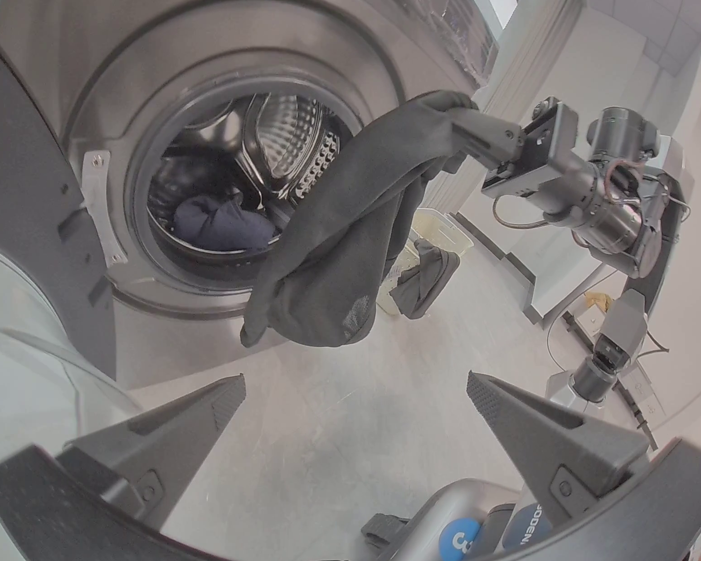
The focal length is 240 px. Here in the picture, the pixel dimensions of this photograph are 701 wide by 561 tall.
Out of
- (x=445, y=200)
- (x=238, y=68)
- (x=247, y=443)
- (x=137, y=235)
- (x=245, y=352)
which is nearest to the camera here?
(x=238, y=68)

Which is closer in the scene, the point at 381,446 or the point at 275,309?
the point at 275,309

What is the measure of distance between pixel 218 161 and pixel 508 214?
250.1 centimetres

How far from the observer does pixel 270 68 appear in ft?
0.493

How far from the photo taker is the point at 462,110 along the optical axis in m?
0.132

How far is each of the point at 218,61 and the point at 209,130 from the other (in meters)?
0.326

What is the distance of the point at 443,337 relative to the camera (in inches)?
39.05

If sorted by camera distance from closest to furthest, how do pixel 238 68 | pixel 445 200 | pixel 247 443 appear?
pixel 238 68 → pixel 247 443 → pixel 445 200

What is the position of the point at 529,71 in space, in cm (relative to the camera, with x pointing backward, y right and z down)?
(-111.4, 142.8, -160.5)

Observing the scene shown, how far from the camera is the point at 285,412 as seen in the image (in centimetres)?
53.5

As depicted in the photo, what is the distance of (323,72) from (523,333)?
70.21 inches

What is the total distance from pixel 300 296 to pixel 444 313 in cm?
106.2

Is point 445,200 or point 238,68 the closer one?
point 238,68

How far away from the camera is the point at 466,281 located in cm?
147.8

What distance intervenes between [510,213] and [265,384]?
252.1 centimetres

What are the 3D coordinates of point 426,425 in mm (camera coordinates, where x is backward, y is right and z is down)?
(-663, 238, 460)

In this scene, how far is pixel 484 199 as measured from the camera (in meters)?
2.124

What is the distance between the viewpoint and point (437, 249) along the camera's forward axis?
690mm

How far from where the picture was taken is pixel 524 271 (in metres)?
2.212

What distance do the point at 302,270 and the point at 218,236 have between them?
268 mm

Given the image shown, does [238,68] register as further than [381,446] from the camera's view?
No

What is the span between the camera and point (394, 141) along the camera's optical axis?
0.400 feet

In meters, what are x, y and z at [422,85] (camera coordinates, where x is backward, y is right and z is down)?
(-0.240, 0.097, -0.254)
